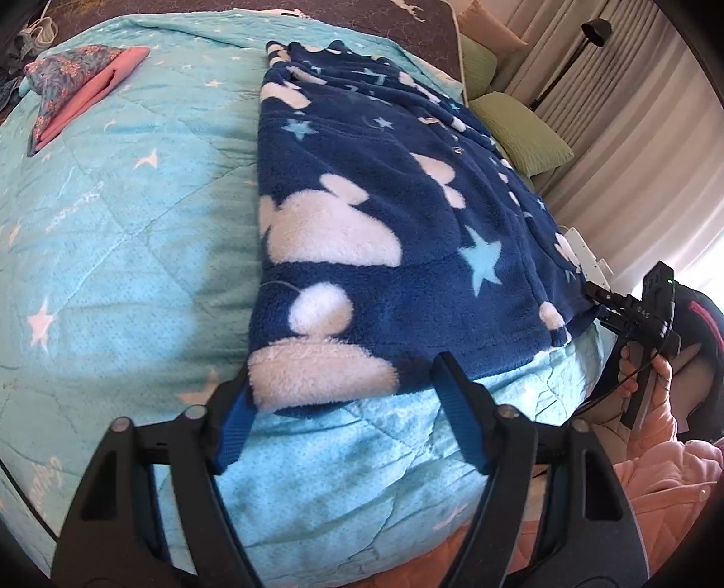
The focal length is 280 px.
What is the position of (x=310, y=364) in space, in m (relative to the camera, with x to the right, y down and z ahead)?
(-0.015, 0.028, 0.101)

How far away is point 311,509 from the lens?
93mm

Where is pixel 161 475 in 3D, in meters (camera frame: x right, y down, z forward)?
(-0.078, 0.078, 0.076)

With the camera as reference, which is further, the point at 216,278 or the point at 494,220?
the point at 494,220

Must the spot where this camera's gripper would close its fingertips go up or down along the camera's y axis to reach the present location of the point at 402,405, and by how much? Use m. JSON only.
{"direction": "down", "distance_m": 0.025}

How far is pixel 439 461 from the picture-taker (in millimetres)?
125

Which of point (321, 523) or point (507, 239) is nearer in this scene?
point (321, 523)

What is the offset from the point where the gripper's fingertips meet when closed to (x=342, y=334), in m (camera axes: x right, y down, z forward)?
(-0.003, -0.016, -0.018)

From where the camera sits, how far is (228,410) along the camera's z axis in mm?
75

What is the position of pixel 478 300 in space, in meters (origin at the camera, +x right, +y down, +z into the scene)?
(0.080, 0.008, 0.163)

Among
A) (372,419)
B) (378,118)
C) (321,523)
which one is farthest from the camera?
(378,118)

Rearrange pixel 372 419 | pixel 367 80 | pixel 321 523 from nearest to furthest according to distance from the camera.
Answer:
pixel 321 523 < pixel 372 419 < pixel 367 80

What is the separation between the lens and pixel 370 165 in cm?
17.9

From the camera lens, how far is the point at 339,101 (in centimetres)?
24.5

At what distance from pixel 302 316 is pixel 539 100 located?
161.6cm

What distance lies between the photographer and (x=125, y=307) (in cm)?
10.5

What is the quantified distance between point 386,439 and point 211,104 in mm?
319

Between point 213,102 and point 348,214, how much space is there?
22.1cm

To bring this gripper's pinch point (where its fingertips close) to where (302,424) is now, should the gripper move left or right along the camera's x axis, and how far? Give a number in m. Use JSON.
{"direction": "left", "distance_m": 0.021}

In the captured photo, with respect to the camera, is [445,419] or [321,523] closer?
[321,523]

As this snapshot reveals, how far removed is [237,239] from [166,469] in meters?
0.126

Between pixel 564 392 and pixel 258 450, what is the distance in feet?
0.860

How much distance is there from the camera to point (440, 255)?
159 millimetres

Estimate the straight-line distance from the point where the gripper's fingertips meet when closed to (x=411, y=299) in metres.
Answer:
0.042

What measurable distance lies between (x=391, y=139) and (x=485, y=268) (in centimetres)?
13.9

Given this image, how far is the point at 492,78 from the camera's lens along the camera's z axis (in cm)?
112.2

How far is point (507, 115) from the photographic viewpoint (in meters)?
0.958
